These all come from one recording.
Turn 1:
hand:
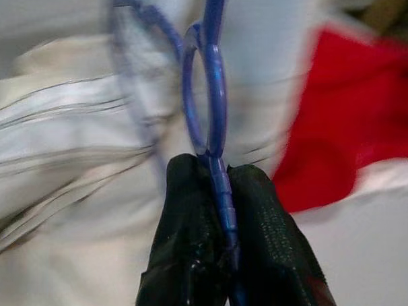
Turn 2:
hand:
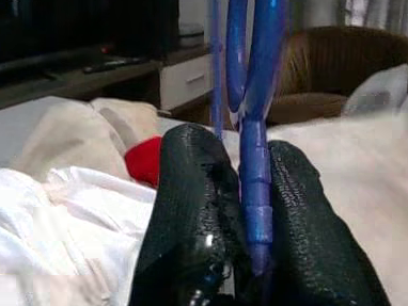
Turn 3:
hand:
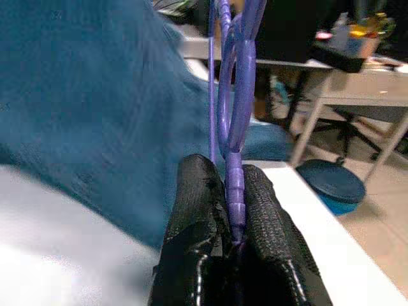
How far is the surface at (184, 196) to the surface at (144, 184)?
141 mm
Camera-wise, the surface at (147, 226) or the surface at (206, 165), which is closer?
The surface at (206, 165)
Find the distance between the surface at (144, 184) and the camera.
201 mm
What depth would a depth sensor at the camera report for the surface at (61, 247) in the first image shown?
181 mm
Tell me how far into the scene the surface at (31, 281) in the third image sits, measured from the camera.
150 mm
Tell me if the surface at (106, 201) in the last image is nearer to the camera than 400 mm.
Yes
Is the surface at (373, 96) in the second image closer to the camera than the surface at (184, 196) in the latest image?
No
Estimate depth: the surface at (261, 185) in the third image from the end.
76 mm
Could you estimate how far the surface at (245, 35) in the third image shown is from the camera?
68 mm
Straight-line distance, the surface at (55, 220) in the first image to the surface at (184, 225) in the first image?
164 mm
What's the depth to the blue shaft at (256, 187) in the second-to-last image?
74 mm
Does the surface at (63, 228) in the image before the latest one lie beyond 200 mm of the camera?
Yes
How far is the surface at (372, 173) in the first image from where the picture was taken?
258 mm
